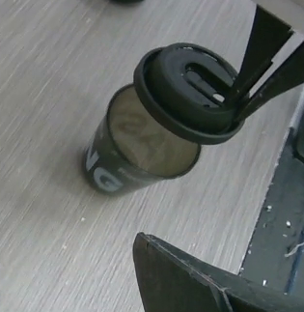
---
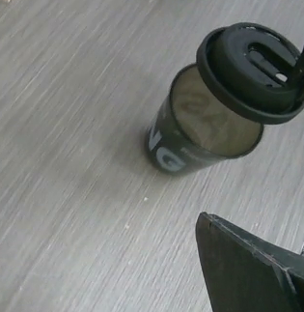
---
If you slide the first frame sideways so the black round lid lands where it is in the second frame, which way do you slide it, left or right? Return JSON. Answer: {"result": "right"}
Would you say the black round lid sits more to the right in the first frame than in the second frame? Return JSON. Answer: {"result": "no"}
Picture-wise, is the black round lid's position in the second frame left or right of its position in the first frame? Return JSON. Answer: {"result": "right"}
